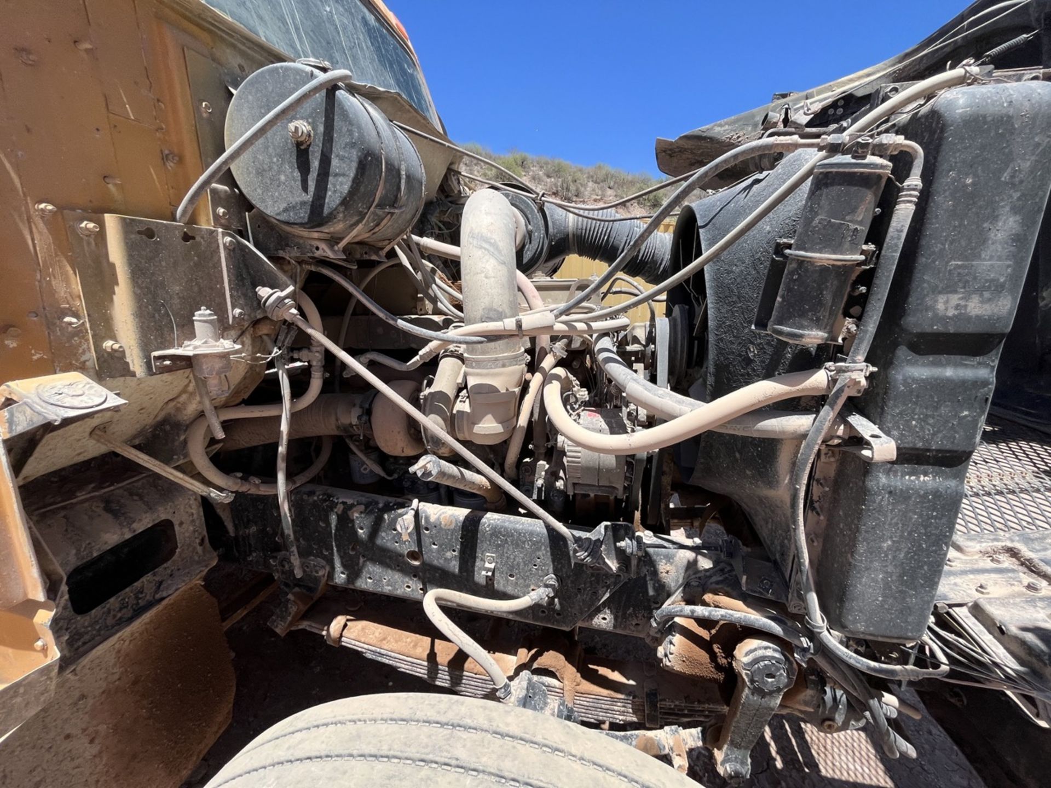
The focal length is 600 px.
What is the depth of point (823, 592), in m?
1.18
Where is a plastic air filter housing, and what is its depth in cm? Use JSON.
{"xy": [325, 162], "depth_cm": 119.0}
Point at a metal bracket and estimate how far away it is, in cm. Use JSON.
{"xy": [868, 438], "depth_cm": 100.3}
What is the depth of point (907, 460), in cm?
105.1
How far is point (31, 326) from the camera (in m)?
1.03
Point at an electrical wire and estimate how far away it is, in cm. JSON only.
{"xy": [284, 467], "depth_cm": 137.7}
